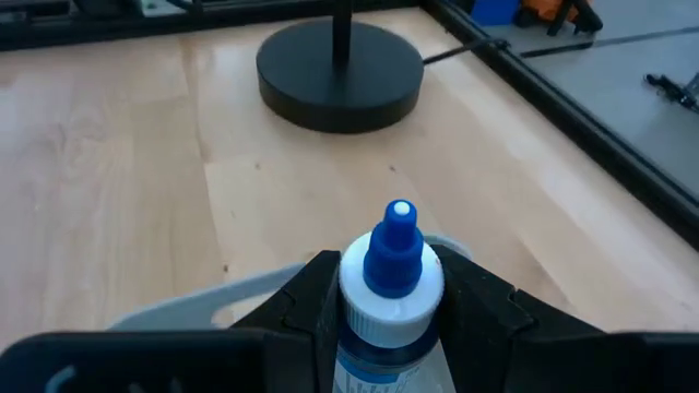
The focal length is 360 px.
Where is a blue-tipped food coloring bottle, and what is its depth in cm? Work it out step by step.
Location: (390, 286)
Endpoints: (342, 295), (439, 299)
Apparent span = √((439 − 342)² + (299 − 295)²) = 97 px
Real span ≈ 2.2 cm
Distance from the camera = focal length × real span / apparent span = 360 × 2.2 / 97 = 8.2 cm
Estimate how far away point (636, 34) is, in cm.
239.9
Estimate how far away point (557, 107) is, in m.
0.32
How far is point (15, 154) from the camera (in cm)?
25.4
